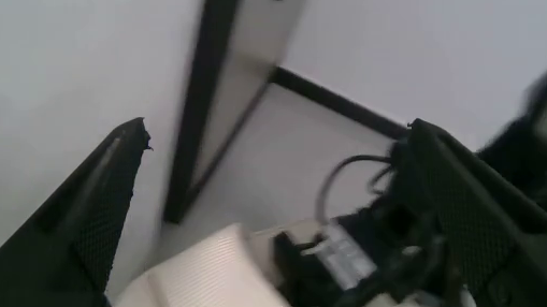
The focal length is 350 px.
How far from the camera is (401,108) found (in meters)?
1.168

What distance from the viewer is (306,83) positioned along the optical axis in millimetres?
1113

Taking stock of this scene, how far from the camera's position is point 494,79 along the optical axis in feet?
3.604

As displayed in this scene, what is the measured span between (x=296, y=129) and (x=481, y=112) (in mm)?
613

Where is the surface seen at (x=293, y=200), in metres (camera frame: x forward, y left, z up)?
(1.066, -0.059, -0.140)

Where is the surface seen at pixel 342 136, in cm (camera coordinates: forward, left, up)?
(127.7, -24.4, 6.1)

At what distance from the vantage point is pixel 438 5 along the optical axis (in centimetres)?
95.2

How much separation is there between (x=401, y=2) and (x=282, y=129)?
49.6 cm

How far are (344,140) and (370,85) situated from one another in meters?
0.242

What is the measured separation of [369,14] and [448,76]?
34.2 centimetres

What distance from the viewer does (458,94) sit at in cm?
116.3

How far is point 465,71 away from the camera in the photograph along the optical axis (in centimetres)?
111.5

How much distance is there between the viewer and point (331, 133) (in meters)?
1.254

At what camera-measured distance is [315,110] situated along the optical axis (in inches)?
46.76

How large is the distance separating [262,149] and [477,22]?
0.690 m

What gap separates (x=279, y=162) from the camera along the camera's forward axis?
3.618ft

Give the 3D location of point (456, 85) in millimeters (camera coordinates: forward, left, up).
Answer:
(1151, -586, 221)

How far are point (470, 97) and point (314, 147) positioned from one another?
521mm
